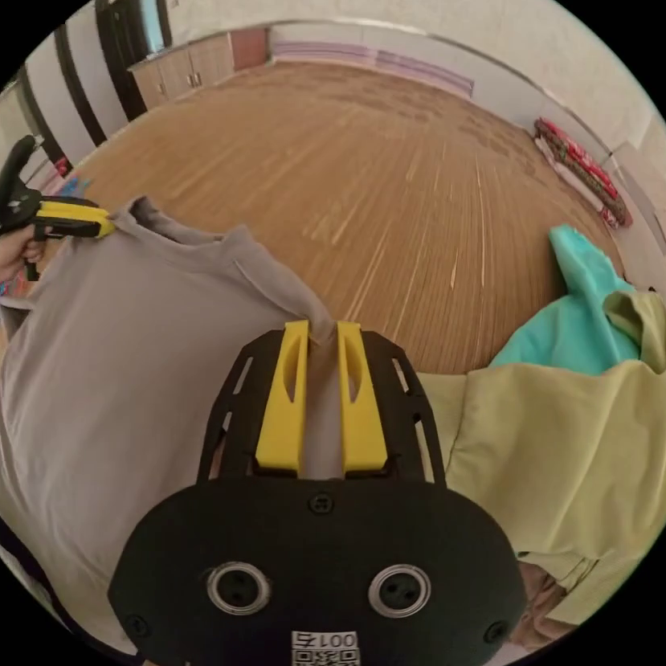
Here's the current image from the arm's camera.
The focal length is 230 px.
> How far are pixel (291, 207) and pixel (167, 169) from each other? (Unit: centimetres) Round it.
Approximately 30 centimetres.
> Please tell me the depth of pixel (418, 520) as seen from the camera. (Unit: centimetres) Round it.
Approximately 4 centimetres.
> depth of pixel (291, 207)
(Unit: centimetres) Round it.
Approximately 27 centimetres.
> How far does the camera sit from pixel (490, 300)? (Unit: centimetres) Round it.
Approximately 25 centimetres.
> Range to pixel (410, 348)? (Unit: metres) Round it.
Approximately 0.22 metres.
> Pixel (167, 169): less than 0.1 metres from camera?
No.
